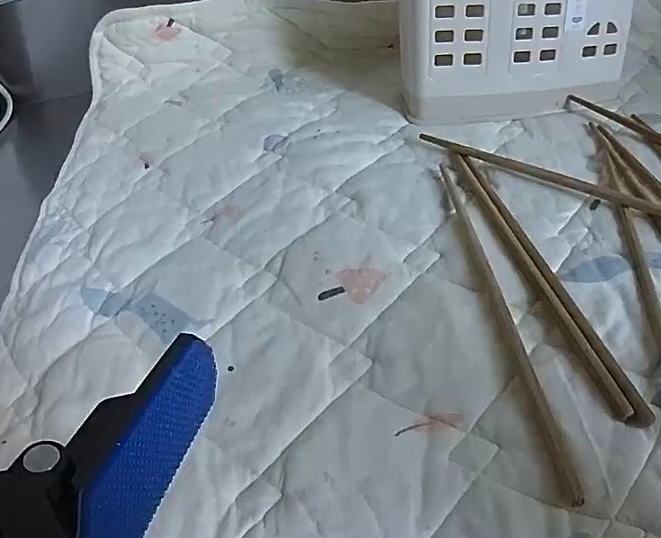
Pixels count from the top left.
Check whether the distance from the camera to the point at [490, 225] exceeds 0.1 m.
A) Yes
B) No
A
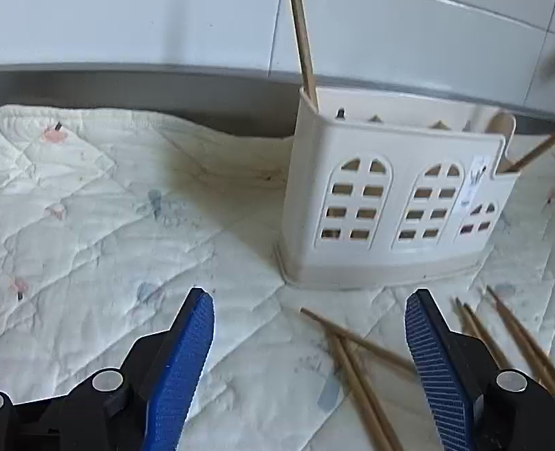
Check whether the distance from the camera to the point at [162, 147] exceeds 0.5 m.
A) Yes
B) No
B
